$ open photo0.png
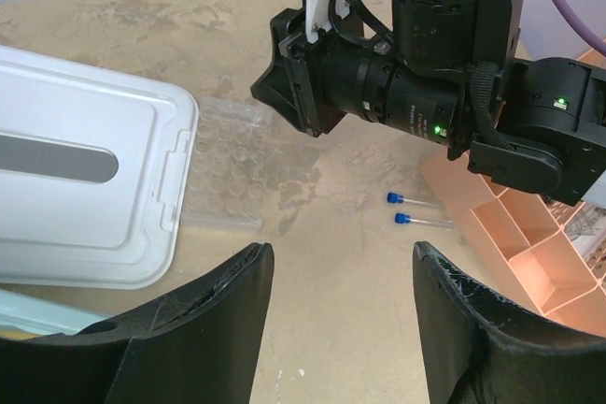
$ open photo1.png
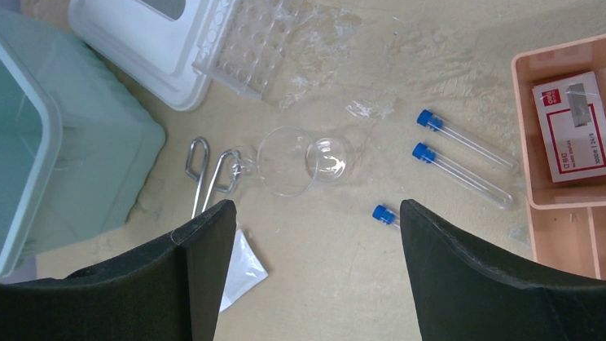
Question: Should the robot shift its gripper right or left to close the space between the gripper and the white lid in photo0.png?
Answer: left

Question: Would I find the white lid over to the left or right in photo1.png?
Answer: left

